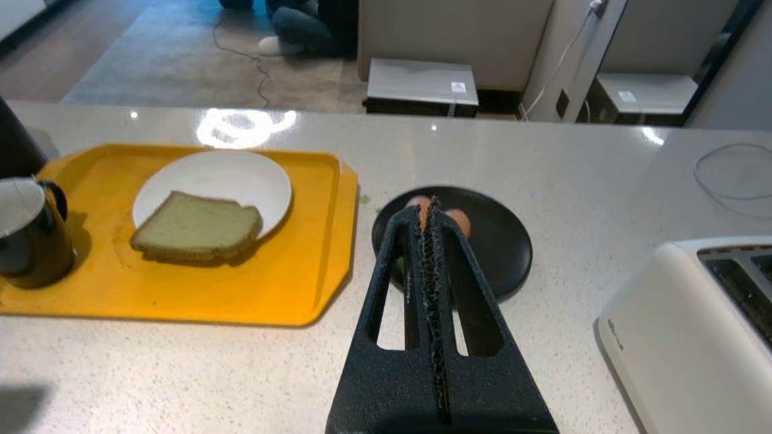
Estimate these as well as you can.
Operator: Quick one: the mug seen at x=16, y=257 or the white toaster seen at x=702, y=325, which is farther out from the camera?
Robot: The mug is further.
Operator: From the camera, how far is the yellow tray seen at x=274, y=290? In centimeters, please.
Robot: 51.8 cm.
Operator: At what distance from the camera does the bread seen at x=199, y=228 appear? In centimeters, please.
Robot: The depth is 53.4 cm.
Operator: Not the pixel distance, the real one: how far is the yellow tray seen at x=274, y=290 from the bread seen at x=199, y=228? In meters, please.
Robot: approx 0.124 m
